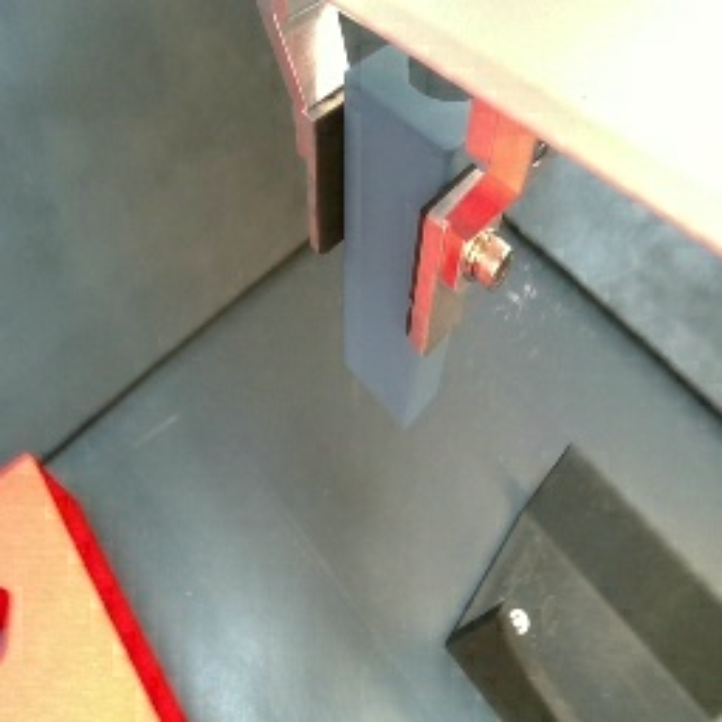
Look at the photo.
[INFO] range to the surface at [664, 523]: 27.6 cm
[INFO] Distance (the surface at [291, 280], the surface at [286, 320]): 2.7 cm
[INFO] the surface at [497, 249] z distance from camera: 11.3 cm
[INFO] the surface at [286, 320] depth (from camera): 30.9 cm
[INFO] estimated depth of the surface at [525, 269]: 35.1 cm
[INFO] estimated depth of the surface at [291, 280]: 32.3 cm
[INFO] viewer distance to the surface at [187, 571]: 23.8 cm
